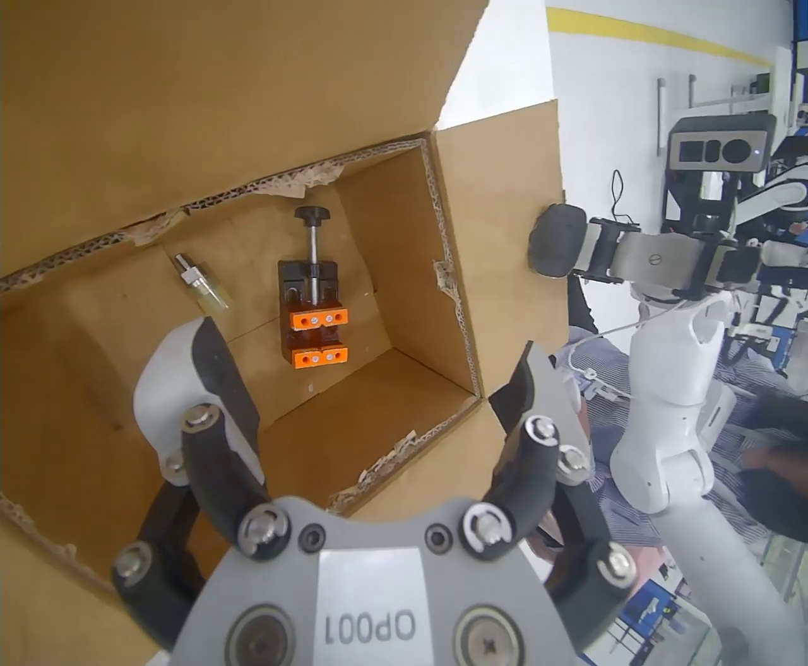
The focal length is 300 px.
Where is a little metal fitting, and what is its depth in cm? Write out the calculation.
Pixel: (200, 286)
Edge pixels: (177, 254), (223, 312)
Size in the image = sqrt((223 - 177)**2 + (312 - 254)**2) = 74 px
Real size ~ 6.3 cm
Distance = focal length * real size / size in the image = 300 * 6.3 / 74 = 25.5 cm
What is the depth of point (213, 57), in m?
0.088
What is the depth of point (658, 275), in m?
0.225
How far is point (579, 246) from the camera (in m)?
0.245
